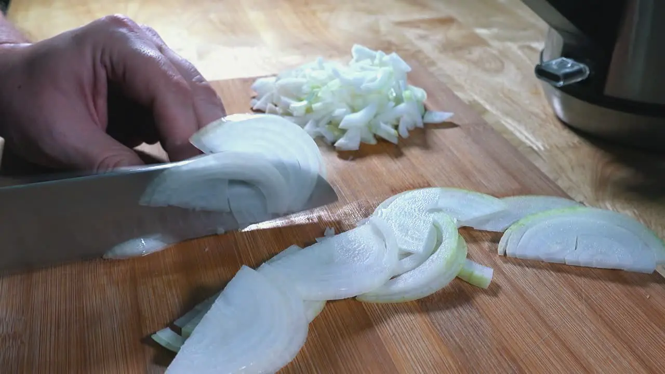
Range to pixel <228, 312>?
Answer:
I'd estimate 335 millimeters.
whats closer to the camera the onion slice being cut at <216, 175> or pixel <547, 120>
Answer:
The onion slice being cut at <216, 175>, it seems.
Give me the range from the camera to the onion layer at <246, 328>.
Answer:
Around 330 millimeters.
Guess how far pixel <57, 48> is from the lens.
Answer:
About 384 millimeters.
Depth reading at pixel <51, 158>?
Answer:
378 millimeters or so.
